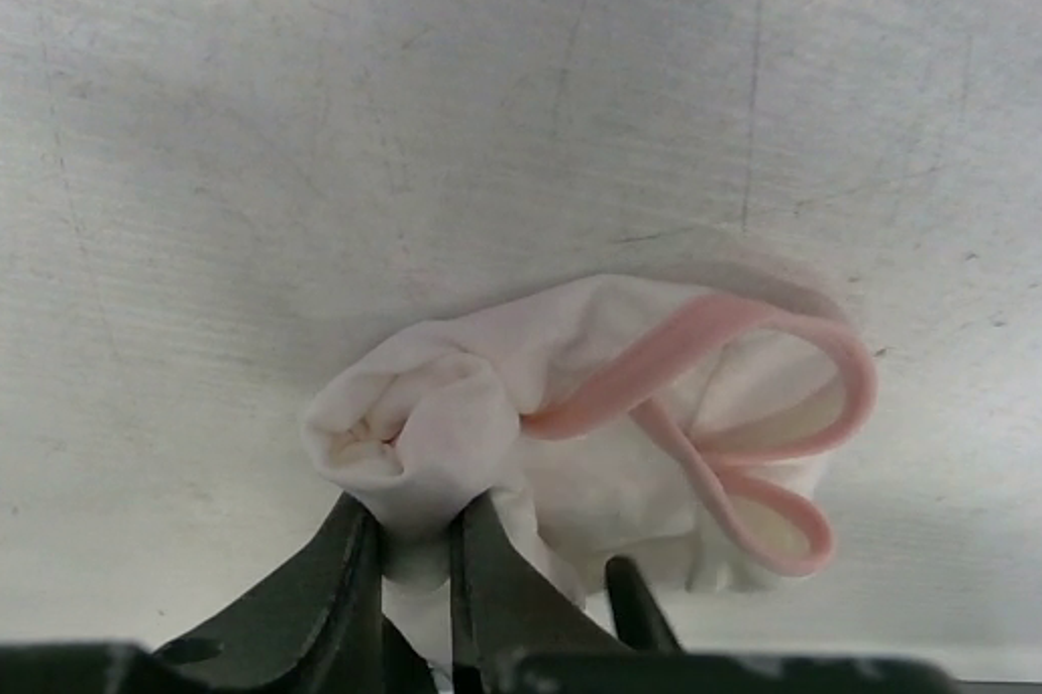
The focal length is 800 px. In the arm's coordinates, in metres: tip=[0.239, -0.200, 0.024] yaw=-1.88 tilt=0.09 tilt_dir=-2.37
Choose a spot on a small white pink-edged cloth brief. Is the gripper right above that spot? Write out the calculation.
Small white pink-edged cloth brief: at (554, 402)
Spot straight below the gripper: (427, 491)
Gap right in the picture ≈ 0.025 m
Gap up in the picture ≈ 0.009 m
Picture right, in the arm's axes = (cos(yaw), sin(yaw)) = (cos(-1.88), sin(-1.88)) = (-0.304, -0.953)
Picture up, in the arm's axes = (-sin(yaw), cos(yaw)) = (0.953, -0.304)
Move = gap right × picture right + gap up × picture up = 0.025 × (-0.304, -0.953) + 0.009 × (0.953, -0.304) = (0.001, -0.027) m
Goal = tip + move = (0.239, -0.200) + (0.001, -0.027) = (0.240, -0.227) m
Length of the move = √(0.001² + (-0.027)²) = 0.027 m
Lined up (within 0.02 m)? 0.027 ≥ 0.02, so no
